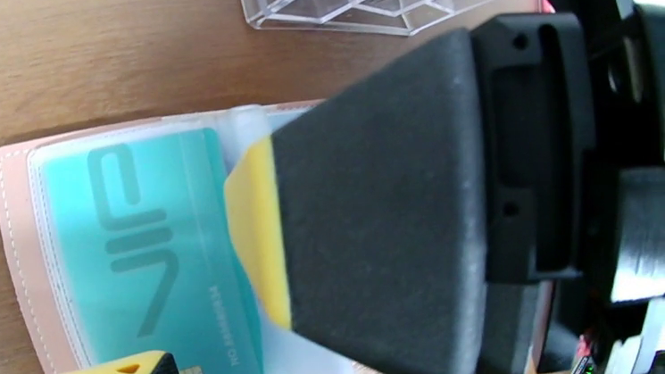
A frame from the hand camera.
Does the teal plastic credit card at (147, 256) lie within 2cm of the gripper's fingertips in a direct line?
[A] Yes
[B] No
[B] No

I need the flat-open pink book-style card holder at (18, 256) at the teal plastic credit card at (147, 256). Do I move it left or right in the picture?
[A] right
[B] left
[A] right

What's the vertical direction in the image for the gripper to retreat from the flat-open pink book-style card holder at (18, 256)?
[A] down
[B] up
[A] down

